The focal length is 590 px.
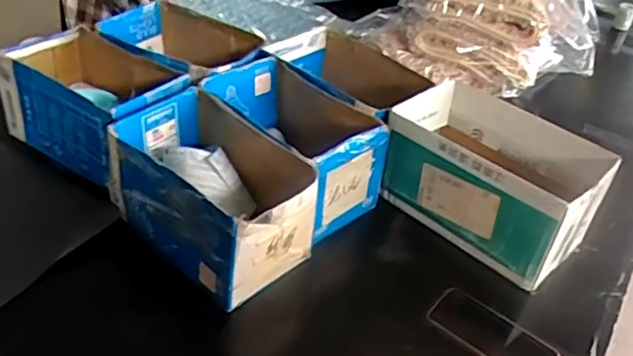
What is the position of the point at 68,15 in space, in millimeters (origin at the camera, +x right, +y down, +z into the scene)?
(-680, -445, 1622)

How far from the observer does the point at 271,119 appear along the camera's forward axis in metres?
1.064

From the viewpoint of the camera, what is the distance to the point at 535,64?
4.209ft

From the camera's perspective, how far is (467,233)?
894 millimetres

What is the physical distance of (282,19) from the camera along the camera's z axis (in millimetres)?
1536

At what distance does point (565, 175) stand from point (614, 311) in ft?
0.708

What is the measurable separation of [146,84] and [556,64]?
85.2cm

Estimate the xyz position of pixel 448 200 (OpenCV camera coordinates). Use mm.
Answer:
(201, 34, 900)

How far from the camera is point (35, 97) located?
0.949 m

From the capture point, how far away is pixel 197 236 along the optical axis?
0.755 meters

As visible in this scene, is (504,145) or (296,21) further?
(296,21)

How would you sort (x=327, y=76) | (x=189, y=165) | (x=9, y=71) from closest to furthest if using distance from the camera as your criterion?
(x=189, y=165) < (x=9, y=71) < (x=327, y=76)

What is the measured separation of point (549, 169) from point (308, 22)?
2.639 feet

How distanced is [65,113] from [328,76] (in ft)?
1.688

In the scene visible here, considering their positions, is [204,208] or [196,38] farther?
[196,38]

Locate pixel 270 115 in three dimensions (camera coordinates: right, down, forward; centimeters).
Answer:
(-8.3, -11.3, 106.2)

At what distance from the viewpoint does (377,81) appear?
1139 millimetres

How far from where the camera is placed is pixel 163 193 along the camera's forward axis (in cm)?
77.6

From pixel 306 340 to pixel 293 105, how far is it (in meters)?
0.444

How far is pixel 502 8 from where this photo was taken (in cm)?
124.2

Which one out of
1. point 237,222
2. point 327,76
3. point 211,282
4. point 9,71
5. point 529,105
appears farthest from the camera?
point 529,105

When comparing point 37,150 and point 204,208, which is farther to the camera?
point 37,150

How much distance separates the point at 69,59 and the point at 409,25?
69.7 cm
